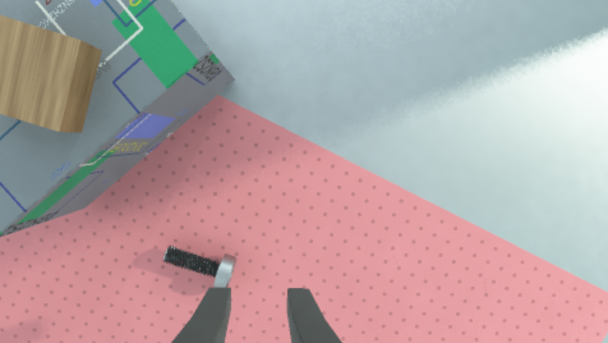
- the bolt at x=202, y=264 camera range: 24 cm.
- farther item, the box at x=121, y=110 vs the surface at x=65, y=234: The surface at x=65, y=234.
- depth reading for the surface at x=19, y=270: 25 cm.
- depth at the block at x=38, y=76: 15 cm.
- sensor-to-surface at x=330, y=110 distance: 25 cm.
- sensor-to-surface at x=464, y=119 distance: 26 cm.
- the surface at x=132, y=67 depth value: 17 cm.
